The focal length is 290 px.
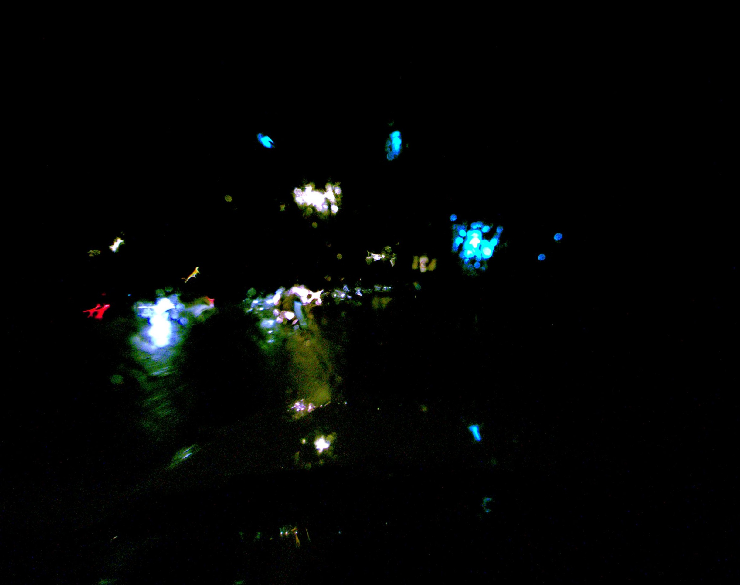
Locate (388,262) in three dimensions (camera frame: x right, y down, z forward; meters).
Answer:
(4.30, -6.92, 68.58)

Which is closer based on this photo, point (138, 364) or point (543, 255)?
point (543, 255)

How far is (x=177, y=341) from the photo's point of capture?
9.37m

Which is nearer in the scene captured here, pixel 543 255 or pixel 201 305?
pixel 543 255

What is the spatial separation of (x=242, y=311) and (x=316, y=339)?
10.0 meters

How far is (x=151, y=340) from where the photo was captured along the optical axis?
33.1 feet

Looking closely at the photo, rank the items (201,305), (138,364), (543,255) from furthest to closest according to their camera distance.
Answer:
(201,305) > (138,364) > (543,255)

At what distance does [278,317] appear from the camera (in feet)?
58.0

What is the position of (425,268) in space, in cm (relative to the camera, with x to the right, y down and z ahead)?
(434, -185, 2262)

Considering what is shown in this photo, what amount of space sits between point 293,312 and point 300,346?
11.2m

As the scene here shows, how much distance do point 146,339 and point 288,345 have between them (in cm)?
560

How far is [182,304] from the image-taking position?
64.5ft

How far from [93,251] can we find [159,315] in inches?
526

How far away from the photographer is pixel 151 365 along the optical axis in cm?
663

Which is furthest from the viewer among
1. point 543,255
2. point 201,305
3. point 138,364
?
point 201,305

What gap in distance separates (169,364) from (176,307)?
14.7 meters

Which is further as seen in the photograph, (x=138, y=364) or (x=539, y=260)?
(x=138, y=364)

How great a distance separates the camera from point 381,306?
226 ft

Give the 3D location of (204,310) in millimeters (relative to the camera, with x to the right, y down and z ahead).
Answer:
(-11877, 1240, 21817)

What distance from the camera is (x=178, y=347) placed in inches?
331

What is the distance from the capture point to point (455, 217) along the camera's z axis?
7.95 metres

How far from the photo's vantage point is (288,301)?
28.7 meters

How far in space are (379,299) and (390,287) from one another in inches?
150
